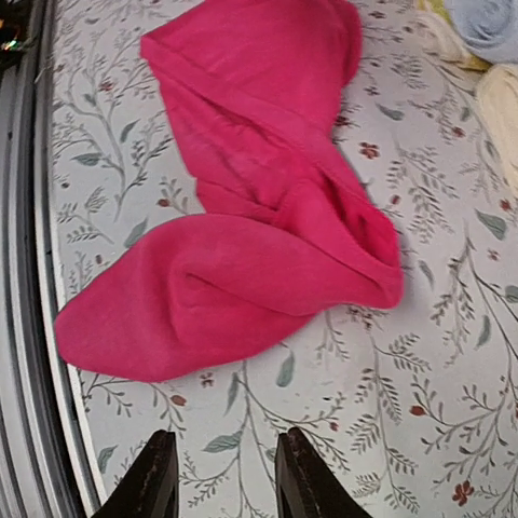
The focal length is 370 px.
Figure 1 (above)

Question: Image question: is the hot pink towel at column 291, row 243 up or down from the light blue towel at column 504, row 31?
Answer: down

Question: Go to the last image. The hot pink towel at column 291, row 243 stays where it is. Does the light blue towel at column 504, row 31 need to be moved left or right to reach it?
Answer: left

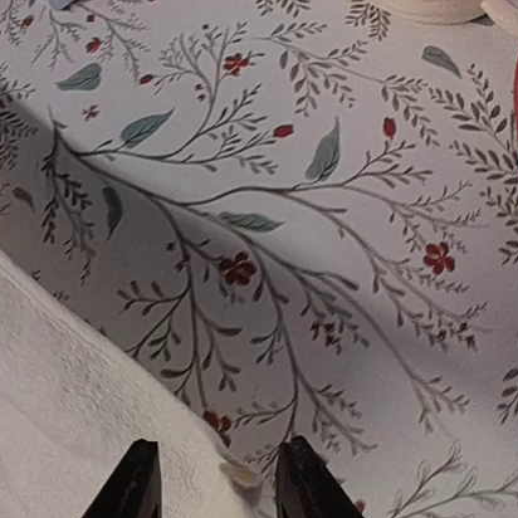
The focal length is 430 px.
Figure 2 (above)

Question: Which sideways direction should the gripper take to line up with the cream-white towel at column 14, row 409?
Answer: left

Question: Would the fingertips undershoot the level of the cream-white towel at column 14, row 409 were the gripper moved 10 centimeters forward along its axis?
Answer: no

